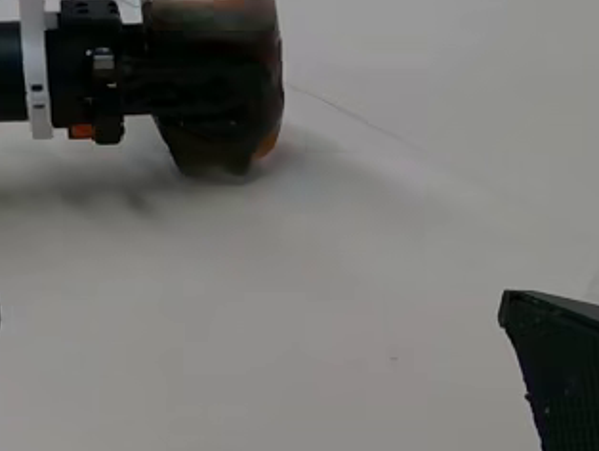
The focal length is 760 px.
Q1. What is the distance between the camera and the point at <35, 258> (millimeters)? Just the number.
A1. 345

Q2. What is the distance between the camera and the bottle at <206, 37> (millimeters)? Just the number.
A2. 372

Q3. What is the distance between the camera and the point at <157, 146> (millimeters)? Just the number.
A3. 434

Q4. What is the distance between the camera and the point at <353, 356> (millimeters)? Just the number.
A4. 301

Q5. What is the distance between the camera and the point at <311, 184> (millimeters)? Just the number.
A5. 406

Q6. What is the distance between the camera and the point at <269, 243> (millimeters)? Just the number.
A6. 362

